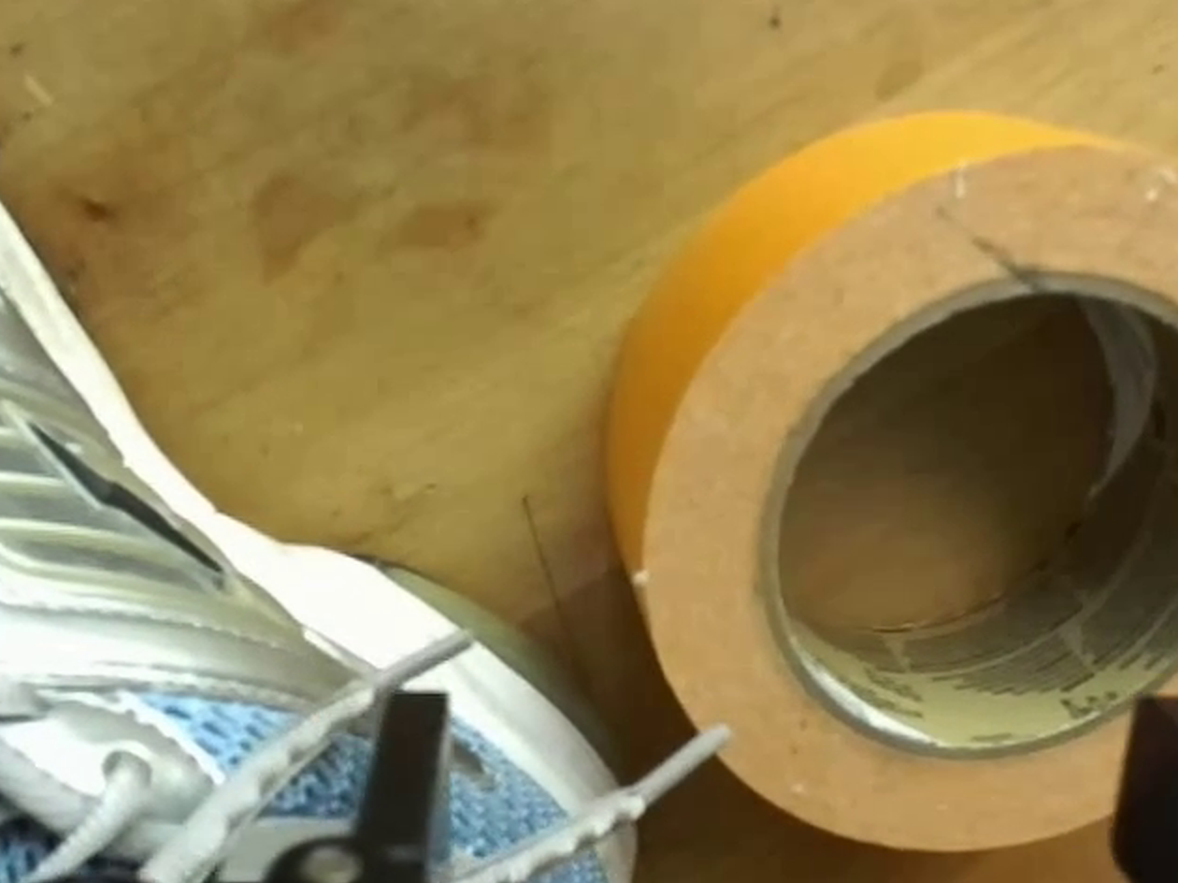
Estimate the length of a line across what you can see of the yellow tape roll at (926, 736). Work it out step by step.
Physical span: about 11.8 cm
Opposite edges: (900, 846), (1067, 132)
Span in the image = sqrt((1067 - 900)^2 + (846 - 132)^2) = 733 px
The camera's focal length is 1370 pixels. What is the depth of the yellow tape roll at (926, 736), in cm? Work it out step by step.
Depth = focal length * physical span / span in the image = 1370 * 11.8 / 733 = 22.1 cm
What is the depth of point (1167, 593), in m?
0.236
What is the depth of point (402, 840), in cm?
12.6
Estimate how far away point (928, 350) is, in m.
0.253
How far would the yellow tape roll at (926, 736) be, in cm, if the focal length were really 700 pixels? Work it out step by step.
Depth = focal length * physical span / span in the image = 700 * 11.8 / 733 = 11.3 cm
